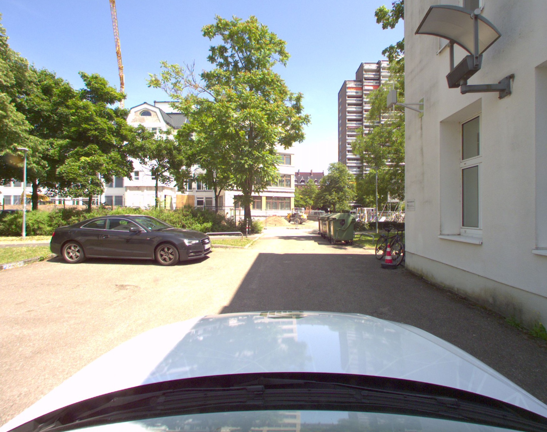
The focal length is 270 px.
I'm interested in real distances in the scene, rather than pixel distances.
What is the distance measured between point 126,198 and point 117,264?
4562cm

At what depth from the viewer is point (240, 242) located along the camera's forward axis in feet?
41.0

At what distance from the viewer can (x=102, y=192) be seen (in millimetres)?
16013

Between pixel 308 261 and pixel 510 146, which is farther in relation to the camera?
pixel 308 261

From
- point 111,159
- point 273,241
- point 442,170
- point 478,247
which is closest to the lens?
point 478,247

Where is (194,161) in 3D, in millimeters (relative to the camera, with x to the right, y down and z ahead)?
(-5299, -3663, 18177)

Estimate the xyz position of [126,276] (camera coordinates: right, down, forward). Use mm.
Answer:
(-3381, 1368, 6294)

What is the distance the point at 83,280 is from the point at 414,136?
323 inches

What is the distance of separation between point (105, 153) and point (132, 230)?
12.4 metres

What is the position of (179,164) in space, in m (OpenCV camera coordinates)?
(-6.27, -3.43, 18.03)

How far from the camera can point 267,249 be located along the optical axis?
10.5 meters

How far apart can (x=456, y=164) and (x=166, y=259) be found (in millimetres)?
7305

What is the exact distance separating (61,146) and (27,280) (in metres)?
14.1

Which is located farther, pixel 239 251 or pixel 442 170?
pixel 239 251

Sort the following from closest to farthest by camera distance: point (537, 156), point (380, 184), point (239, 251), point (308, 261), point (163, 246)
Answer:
point (537, 156)
point (163, 246)
point (308, 261)
point (239, 251)
point (380, 184)

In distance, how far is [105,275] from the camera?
252 inches

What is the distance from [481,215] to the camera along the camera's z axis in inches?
163

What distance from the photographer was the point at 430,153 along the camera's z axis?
5.61 m

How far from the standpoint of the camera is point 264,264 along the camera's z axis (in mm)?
7653

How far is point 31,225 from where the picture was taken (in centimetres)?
1501

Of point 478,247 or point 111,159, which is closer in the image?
point 478,247

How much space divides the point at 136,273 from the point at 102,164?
41.1 ft

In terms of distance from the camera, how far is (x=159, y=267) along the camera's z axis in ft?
23.6
